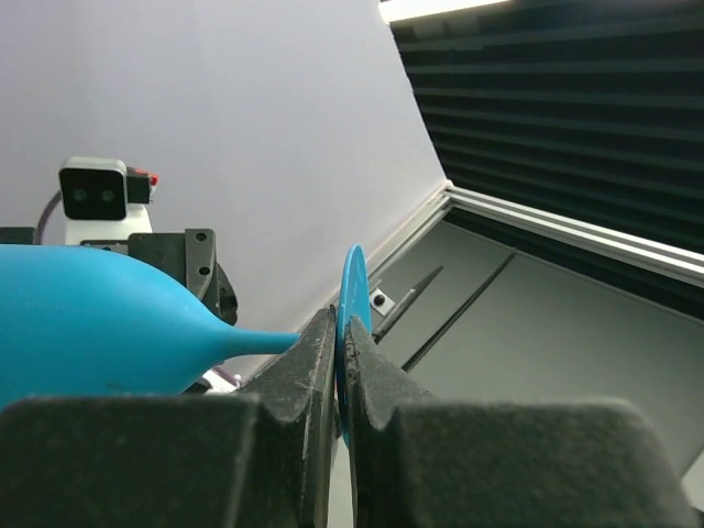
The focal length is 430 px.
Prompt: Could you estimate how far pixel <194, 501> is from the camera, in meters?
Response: Approximately 0.029m.

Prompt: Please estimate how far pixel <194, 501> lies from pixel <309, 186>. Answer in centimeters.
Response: About 77.6cm.

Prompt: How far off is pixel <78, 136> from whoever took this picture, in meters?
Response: Roughly 0.571m.

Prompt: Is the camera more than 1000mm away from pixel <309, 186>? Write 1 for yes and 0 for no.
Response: 0

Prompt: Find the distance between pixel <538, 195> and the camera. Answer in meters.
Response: That's 2.740m.

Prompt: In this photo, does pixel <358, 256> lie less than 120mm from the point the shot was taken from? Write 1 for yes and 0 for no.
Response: 0

